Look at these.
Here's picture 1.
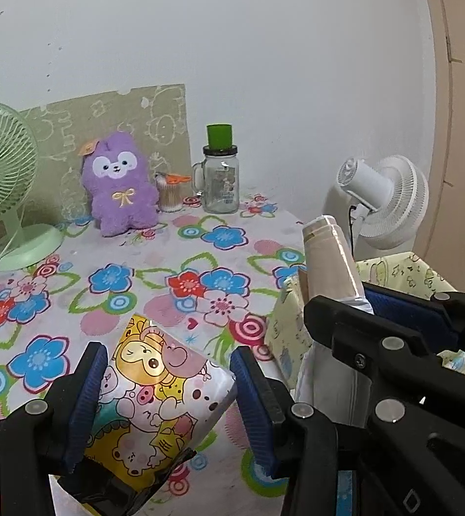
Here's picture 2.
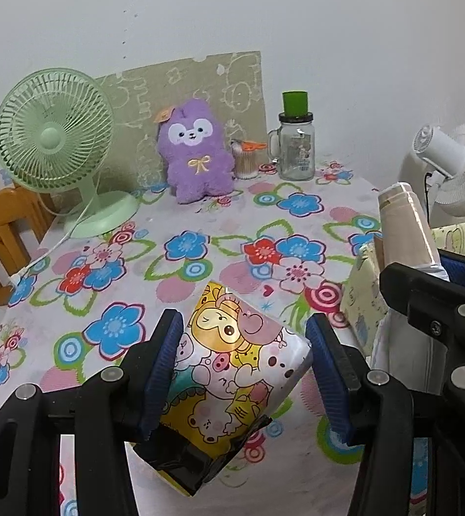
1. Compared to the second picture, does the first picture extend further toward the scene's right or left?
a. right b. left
a
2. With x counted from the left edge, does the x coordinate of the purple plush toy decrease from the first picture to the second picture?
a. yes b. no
b
